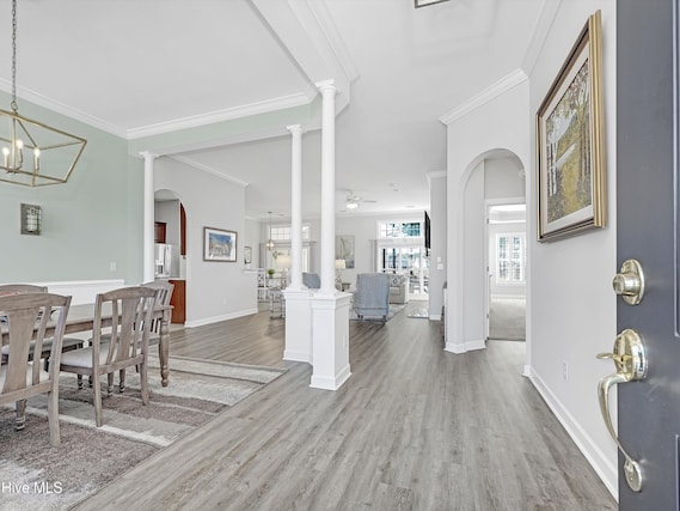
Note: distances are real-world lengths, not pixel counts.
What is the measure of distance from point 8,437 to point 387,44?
3839mm

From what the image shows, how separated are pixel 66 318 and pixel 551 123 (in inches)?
136

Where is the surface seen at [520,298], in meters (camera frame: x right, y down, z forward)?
(5.39, 1.29, 10.72)

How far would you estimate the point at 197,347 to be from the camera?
14.9 ft

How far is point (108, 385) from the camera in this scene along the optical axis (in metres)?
2.84

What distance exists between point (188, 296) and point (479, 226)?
4757mm

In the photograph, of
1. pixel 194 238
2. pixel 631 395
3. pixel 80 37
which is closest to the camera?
pixel 631 395

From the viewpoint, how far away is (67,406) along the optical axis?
263 centimetres

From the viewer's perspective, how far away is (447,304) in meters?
4.48

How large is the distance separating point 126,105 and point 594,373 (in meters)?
5.11

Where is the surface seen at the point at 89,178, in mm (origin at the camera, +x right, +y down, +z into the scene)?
(-3172, -965, 4461)

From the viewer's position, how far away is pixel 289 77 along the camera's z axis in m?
3.58

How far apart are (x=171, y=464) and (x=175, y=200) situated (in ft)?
20.9

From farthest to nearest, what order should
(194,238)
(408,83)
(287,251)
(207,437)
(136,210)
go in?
(287,251) > (194,238) > (136,210) > (408,83) > (207,437)

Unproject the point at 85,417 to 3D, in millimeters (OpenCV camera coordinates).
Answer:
(-1772, 1122, 2457)

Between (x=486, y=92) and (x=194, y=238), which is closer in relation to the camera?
(x=486, y=92)

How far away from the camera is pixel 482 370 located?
360cm

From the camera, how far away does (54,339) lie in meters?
2.06

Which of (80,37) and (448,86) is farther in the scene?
(448,86)

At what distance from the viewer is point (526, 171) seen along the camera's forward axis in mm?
3354

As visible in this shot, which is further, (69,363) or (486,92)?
(486,92)

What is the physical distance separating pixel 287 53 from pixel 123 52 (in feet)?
4.77

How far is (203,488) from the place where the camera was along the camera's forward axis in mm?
1701
